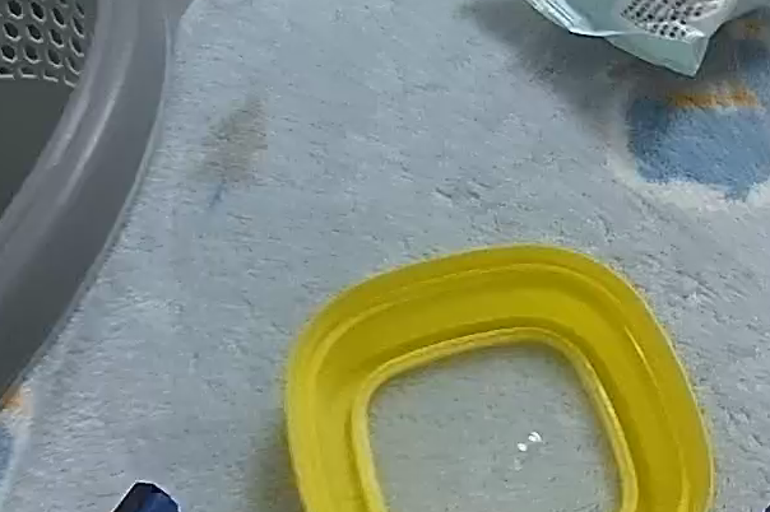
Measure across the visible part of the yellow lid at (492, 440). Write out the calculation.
Actual size ~ 7.4 cm
Edges: (302, 500), (687, 379)
Size in the image = sqrt((687 - 302)**2 + (500 - 379)**2) = 404 px
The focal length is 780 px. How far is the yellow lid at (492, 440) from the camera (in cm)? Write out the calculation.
Distance from the camera = focal length * actual size / size in the image = 780 * 7.4 / 404 = 14.3 cm
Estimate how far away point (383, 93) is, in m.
0.205
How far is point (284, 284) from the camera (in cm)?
17.1
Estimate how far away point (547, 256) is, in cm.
15.6
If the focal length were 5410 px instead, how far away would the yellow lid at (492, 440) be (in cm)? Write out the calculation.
Distance from the camera = focal length * actual size / size in the image = 5410 * 7.4 / 404 = 99.1 cm
